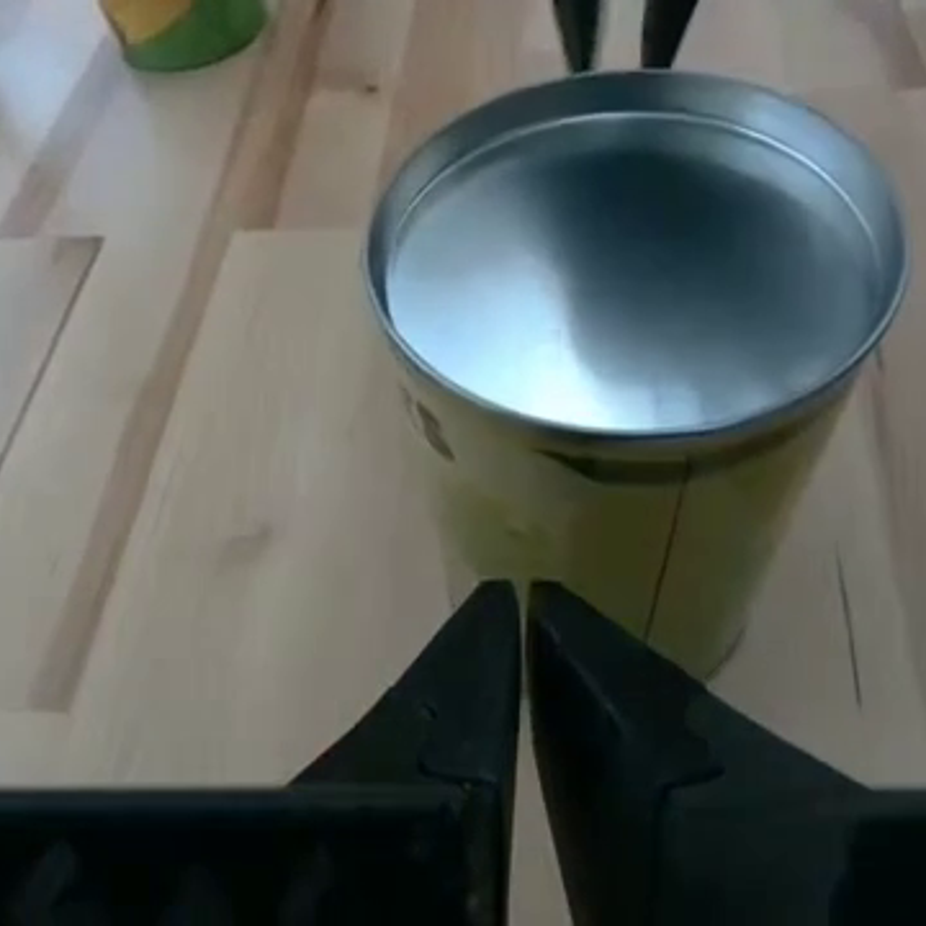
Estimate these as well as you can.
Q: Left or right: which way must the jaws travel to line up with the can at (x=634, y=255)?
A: Right
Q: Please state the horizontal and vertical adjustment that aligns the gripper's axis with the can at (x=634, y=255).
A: Right 14 mm / up 45 mm
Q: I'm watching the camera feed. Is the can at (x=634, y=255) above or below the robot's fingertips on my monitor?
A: Above
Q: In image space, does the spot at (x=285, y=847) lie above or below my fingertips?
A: Below
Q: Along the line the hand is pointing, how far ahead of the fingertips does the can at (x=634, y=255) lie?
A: 15 mm
